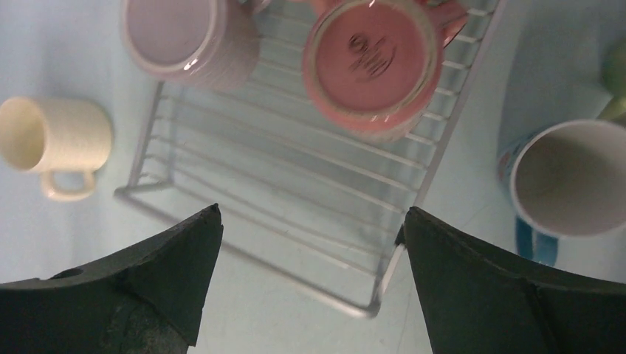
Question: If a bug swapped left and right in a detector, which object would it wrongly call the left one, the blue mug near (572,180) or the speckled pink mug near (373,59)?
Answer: The blue mug

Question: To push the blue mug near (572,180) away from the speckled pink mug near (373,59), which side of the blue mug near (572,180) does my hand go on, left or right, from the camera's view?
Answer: Left

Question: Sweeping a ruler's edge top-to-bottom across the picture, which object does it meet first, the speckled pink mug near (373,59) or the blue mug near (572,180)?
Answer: The speckled pink mug

